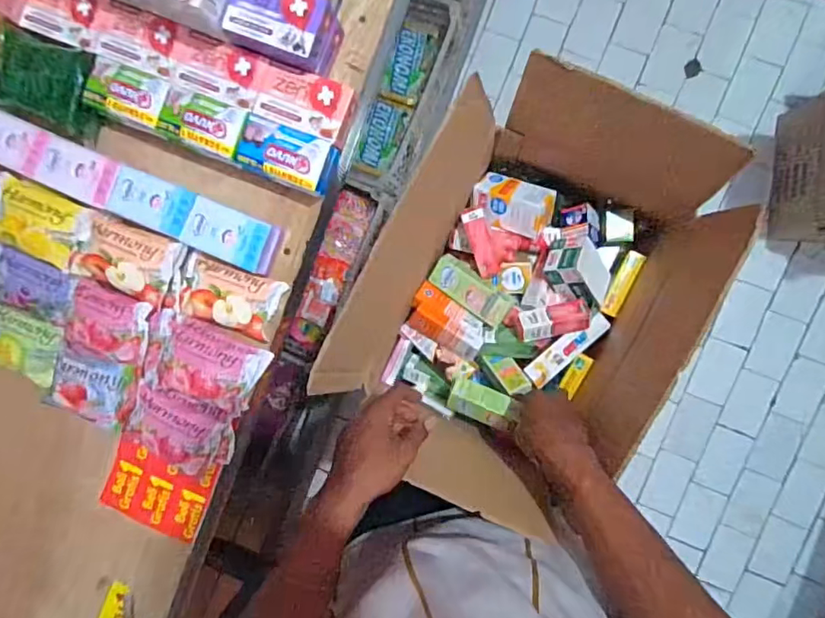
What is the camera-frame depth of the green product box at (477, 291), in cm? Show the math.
Opposite edges: (435, 262), (507, 315)
Actual span across the view: about 12.3 cm
Span in the image = sqrt((507 - 435)^2 + (315 - 262)^2) = 89 px
Focal length: about 530 px
Depth = focal length * actual span / span in the image = 530 * 12.3 / 89 = 73.2 cm
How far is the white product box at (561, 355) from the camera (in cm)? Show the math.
Opposite edges: (530, 380), (604, 316)
Actual span across the view: about 13.5 cm
Span in the image = sqrt((604 - 530)^2 + (380 - 316)^2) = 98 px
Depth = focal length * actual span / span in the image = 530 * 13.5 / 98 = 73.0 cm
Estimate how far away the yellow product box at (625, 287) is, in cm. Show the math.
Opposite edges: (638, 252), (604, 315)
Actual span across the view: about 10.1 cm
Span in the image = sqrt((638 - 604)^2 + (315 - 252)^2) = 72 px
Depth = focal length * actual span / span in the image = 530 * 10.1 / 72 = 74.3 cm
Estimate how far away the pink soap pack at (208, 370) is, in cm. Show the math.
Opposite edges: (164, 338), (262, 376)
Actual span across the view: about 10.4 cm
Span in the image = sqrt((262 - 164)^2 + (376 - 338)^2) = 105 px
Depth = focal length * actual span / span in the image = 530 * 10.4 / 105 = 52.5 cm
